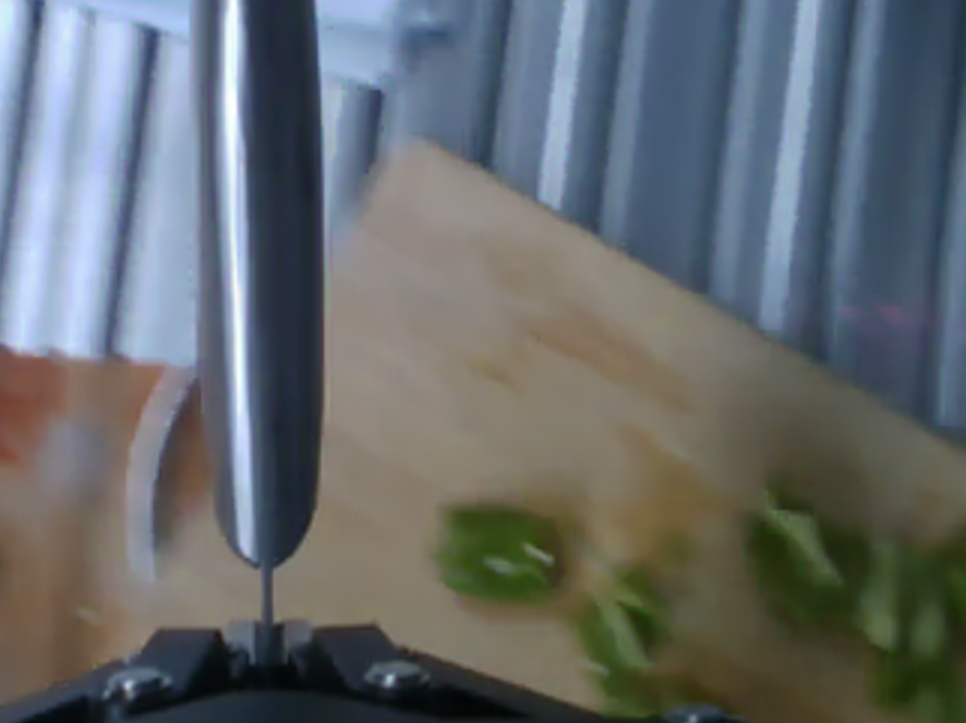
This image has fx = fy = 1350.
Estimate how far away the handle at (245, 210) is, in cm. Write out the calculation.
Actual size ≈ 1.4 cm
Edges: (202, 212), (322, 209)
Size in the image = √((322 - 202)² + (212 - 209)²) = 120 px
Depth = focal length × actual size / size in the image = 1350 × 1.4 / 120 = 15.7 cm
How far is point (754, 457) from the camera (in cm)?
44.5
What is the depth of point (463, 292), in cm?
44.5
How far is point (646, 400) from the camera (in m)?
0.445
